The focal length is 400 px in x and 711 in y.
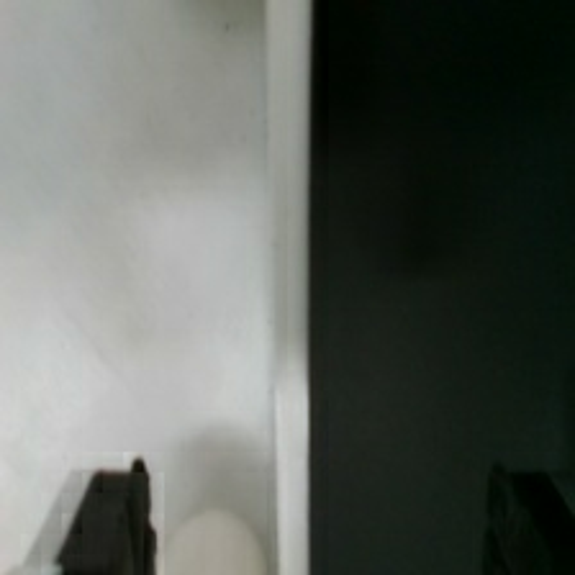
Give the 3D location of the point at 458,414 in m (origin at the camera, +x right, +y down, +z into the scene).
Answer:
(0.050, 0.022, 0.121)

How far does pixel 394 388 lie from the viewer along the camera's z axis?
4.61 inches

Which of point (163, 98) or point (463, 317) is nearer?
point (163, 98)

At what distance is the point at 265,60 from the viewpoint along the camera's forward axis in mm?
91

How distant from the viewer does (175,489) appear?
117 millimetres

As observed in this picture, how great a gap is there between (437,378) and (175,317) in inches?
2.93

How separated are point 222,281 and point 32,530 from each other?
7.0 cm

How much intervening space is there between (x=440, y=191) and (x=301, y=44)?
4.4 centimetres

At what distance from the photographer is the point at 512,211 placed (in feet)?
0.36

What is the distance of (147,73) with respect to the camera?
91mm

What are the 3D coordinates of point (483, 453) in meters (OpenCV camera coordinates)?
(0.059, 0.029, 0.125)

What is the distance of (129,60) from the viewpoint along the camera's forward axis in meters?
0.09

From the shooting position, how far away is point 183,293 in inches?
4.08

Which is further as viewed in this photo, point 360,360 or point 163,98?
point 360,360

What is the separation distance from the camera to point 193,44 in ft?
0.29

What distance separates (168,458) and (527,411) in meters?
0.11

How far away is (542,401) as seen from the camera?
4.86 inches

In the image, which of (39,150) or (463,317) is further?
(463,317)

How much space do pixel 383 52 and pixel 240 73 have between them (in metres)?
0.04

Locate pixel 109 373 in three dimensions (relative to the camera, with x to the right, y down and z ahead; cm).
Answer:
(-4.8, 1.4, 10.8)

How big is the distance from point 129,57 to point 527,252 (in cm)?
10.6
